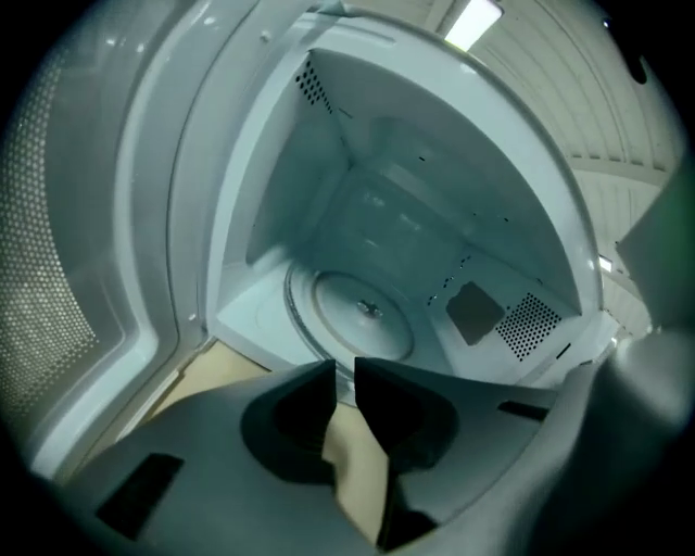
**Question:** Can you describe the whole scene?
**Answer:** A wide-angle camera looks past a gripper with dark-tipped jaws into an open microwave with a pale interior. The door with its perforated mesh is swung open on the left, and a ceiling with bright lights is visible at the upper right.

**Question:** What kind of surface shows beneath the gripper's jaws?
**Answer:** A plain, pale tan or cream surface shows beneath them.

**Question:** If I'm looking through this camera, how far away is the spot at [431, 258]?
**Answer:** 32.7 cm.

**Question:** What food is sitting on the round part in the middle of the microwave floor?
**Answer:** None; there's no food on it.

